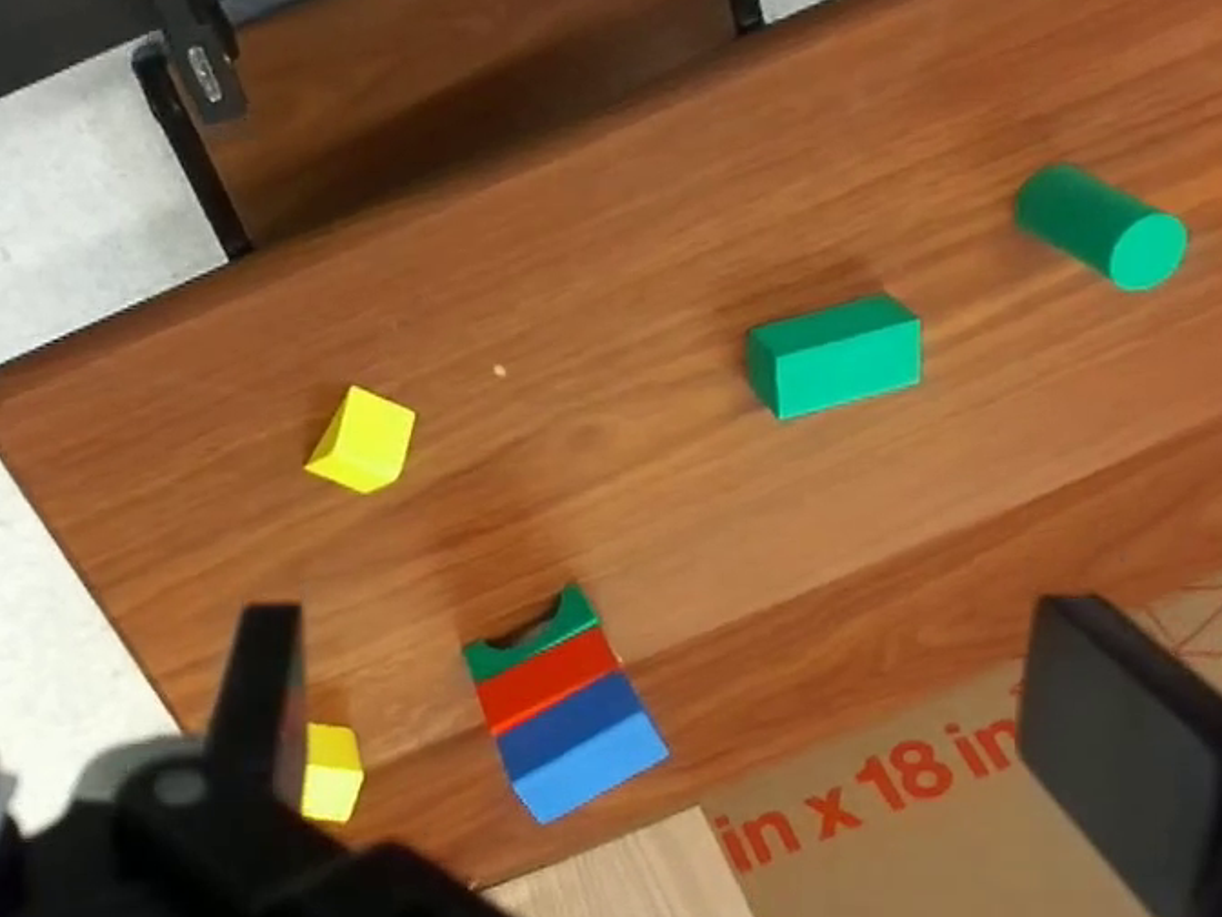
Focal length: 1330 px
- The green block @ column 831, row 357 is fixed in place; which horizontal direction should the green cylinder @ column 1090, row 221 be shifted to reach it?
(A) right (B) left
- B
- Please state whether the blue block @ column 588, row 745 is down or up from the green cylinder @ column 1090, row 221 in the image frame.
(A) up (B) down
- B
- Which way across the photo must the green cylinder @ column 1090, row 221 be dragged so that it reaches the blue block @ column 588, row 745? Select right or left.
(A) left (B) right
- A
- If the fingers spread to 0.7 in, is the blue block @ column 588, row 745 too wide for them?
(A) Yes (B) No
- A
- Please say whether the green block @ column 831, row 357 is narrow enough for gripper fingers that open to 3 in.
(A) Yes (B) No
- A
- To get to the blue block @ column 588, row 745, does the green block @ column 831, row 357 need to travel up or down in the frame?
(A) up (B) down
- B
